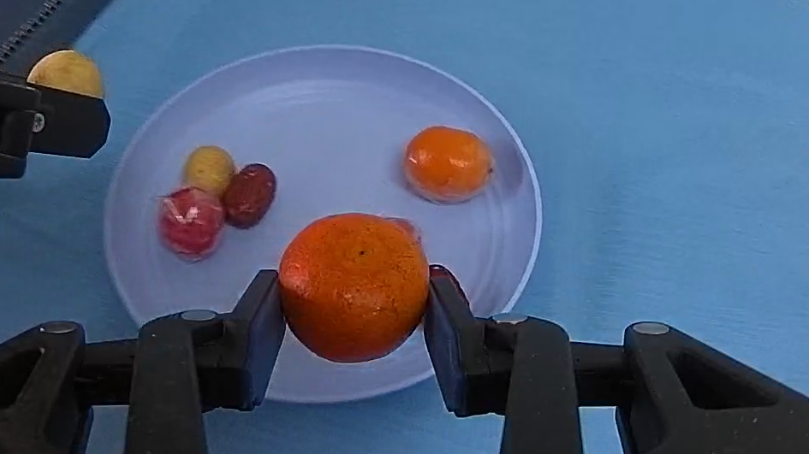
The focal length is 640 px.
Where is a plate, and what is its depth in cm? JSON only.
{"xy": [330, 115], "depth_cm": 33.9}
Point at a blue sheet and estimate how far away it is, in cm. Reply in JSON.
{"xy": [701, 108], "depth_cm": 34.7}
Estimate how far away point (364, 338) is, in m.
0.129
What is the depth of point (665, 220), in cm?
29.8
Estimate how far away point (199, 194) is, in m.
0.279
